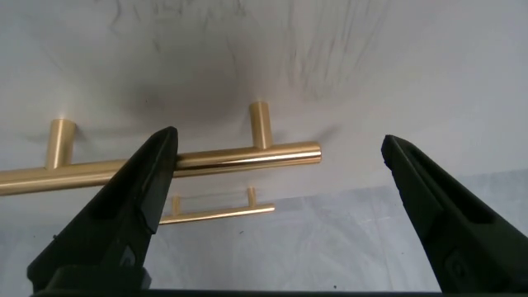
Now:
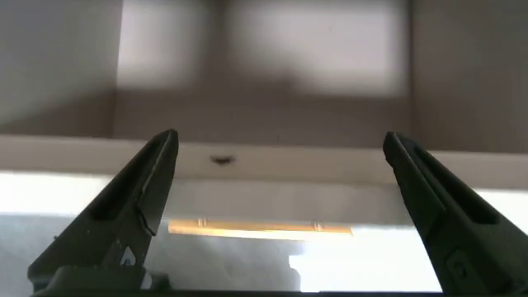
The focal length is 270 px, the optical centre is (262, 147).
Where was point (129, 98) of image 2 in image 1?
out of view
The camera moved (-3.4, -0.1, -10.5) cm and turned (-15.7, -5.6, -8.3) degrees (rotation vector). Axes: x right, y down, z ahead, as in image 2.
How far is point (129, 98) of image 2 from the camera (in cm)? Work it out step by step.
Match in image 1: out of view, so can't triangulate
Depth: about 29.8 cm
